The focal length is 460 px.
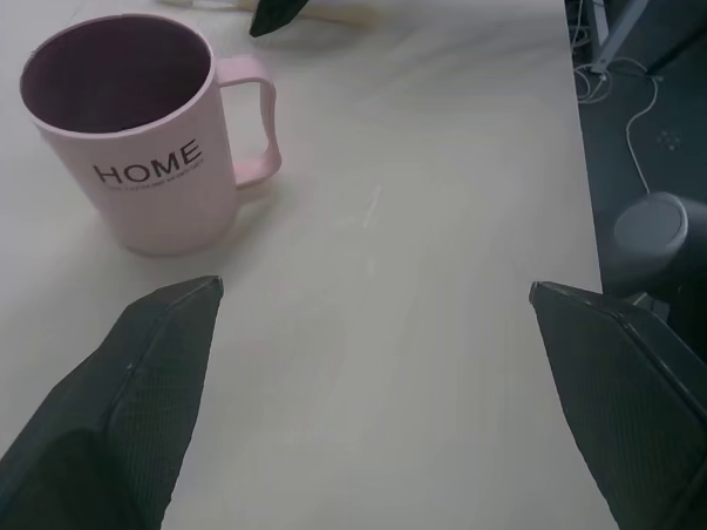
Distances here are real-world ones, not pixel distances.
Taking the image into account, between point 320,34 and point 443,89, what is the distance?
11.3 cm

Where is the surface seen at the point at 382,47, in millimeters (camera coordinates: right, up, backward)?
(24, 175, -370)

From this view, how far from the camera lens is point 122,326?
0.070m

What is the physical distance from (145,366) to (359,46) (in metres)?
0.362

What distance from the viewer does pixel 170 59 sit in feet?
0.733

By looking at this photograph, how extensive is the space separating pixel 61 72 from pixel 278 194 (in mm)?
129

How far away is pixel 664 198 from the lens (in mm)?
407

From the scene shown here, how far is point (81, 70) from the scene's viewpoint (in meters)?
0.211

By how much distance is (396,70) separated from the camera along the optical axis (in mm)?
357

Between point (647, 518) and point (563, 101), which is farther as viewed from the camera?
point (563, 101)

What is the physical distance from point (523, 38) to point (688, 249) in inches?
8.83

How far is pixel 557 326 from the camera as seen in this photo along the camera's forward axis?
0.303 feet

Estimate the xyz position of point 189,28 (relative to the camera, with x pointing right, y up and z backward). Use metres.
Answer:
(-0.075, 0.109, -0.209)

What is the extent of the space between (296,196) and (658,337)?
24.3 cm

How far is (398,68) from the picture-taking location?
35.9cm

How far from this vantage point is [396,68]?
0.359 meters

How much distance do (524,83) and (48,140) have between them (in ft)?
1.054

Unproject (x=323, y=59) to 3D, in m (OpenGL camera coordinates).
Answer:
(-0.024, 0.162, -0.362)

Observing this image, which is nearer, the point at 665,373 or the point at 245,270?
the point at 665,373

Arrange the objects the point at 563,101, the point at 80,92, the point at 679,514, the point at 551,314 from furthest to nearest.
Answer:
the point at 563,101 > the point at 80,92 > the point at 551,314 > the point at 679,514

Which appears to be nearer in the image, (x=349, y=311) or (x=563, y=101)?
(x=349, y=311)

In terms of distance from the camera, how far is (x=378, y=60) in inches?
14.28

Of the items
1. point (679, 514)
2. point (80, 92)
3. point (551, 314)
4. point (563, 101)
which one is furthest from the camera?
point (563, 101)
